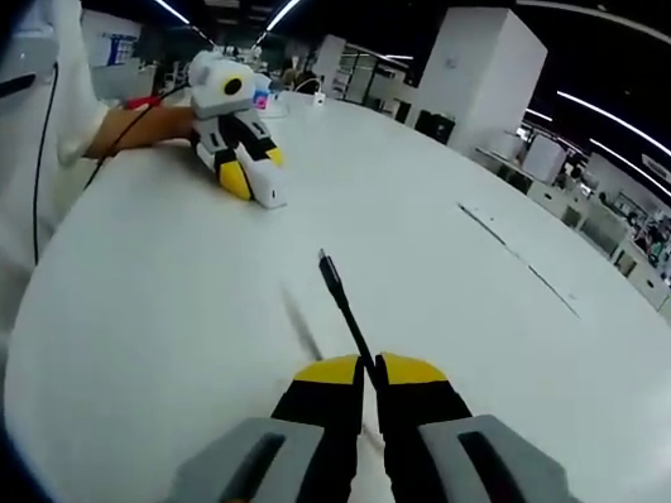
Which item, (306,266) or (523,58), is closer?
(306,266)

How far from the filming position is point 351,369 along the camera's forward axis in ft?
0.303

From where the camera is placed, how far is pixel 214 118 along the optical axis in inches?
11.32

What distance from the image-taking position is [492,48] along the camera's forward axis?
1.878 meters

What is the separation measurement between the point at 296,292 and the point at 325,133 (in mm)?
560

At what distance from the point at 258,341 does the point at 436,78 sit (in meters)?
3.576

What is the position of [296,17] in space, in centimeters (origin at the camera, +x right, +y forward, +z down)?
(-109.2, 423.0, -516.5)

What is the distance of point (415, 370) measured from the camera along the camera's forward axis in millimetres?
90

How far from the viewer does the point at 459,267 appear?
10.59 inches

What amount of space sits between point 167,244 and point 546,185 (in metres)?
2.572

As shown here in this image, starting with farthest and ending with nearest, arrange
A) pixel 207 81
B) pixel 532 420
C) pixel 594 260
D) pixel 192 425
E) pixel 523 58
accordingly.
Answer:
pixel 523 58 > pixel 594 260 > pixel 207 81 > pixel 532 420 > pixel 192 425

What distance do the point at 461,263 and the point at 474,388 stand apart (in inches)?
6.41

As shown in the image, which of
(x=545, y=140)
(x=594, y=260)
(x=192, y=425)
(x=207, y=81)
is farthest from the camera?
(x=545, y=140)

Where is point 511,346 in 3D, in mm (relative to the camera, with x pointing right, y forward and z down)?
(147, 183, 85)

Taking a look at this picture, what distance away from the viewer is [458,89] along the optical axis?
2.390 m

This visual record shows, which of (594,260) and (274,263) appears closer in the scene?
(274,263)

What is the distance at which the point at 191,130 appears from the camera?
0.316m

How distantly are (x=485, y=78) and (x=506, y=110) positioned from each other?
0.552 meters

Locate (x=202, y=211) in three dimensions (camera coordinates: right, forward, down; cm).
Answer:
(-13.0, 23.7, -3.7)

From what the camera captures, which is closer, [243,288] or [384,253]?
[243,288]

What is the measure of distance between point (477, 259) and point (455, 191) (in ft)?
0.881

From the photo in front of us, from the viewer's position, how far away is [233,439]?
0.055 meters

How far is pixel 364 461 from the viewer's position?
10.1 cm
